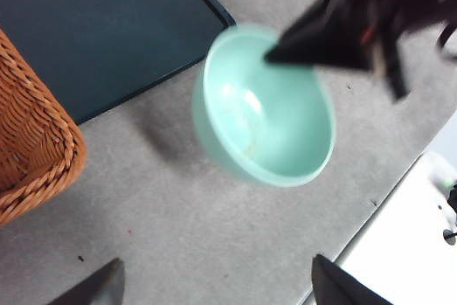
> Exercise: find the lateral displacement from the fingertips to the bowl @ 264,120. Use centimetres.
4.1 centimetres to the right
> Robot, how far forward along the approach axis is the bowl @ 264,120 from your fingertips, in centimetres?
26.1 centimetres
